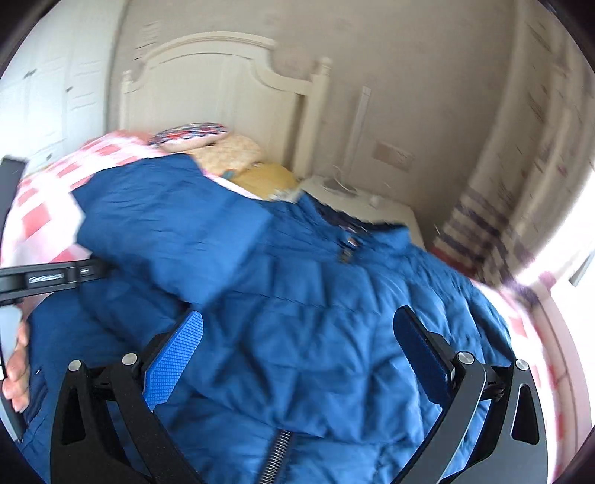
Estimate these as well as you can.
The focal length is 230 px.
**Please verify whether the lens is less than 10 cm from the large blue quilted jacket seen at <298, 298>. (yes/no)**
no

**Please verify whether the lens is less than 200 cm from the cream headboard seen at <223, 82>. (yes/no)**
yes

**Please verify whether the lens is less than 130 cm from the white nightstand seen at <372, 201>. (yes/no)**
yes

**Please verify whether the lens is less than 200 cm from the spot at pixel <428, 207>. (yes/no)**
yes

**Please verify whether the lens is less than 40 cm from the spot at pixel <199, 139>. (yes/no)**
no

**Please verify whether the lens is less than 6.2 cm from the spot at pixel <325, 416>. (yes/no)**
no

